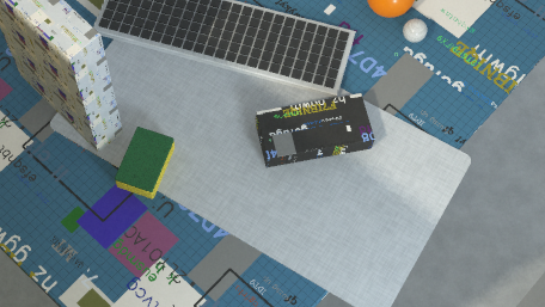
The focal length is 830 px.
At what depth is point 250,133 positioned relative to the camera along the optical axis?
1371 mm

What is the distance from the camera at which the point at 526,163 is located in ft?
7.56

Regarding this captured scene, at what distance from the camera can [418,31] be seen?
4.698 ft

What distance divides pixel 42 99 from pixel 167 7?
26.9cm

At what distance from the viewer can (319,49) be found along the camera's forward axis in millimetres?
1425

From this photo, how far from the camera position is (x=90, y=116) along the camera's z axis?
1.22 m

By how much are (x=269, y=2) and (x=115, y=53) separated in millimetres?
286

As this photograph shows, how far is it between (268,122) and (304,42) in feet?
0.57

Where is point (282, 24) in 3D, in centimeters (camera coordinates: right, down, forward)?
(1.6, -22.1, 144.4)

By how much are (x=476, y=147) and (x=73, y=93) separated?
1.41 meters

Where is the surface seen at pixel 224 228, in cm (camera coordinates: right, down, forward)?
(-7.6, 11.8, 129.9)

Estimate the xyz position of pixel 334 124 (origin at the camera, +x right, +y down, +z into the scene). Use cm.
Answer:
(9.7, -4.6, 134.5)

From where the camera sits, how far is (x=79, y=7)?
4.769 feet

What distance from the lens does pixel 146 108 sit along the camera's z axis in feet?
4.52

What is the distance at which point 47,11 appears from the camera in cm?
109.5

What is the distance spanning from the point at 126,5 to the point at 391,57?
1.525 feet

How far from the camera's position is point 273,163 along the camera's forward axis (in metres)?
1.33

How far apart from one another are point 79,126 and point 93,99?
4.84 inches
